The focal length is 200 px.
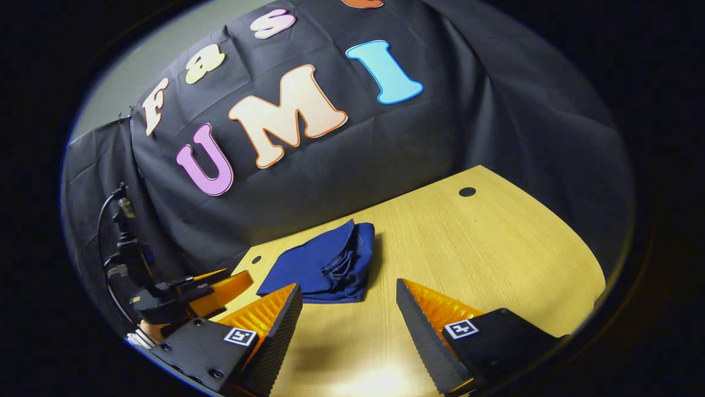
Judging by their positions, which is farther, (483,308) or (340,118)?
(340,118)

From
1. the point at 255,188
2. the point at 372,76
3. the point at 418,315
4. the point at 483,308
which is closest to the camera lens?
the point at 418,315

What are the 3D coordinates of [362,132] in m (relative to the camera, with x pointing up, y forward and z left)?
(0.245, 0.596, -0.036)

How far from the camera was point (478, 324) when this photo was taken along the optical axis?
0.061 metres

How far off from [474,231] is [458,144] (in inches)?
16.34

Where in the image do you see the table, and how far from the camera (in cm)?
[472,246], 35.4 cm

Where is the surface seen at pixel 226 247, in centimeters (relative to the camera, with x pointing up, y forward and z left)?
(-26.5, 75.7, 61.0)

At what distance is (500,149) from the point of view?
0.623 metres

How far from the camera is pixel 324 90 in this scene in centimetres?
53.7

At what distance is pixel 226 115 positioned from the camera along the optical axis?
0.532 metres

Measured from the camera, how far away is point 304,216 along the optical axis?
728 mm

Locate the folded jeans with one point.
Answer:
[323, 267]

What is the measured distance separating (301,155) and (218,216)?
1.607 feet

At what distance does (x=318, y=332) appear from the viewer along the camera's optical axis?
0.307m

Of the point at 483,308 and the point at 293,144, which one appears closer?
the point at 483,308

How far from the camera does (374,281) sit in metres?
0.401

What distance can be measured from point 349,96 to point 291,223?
57.9 centimetres

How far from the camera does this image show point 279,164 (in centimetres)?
62.9

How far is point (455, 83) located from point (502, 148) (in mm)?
373
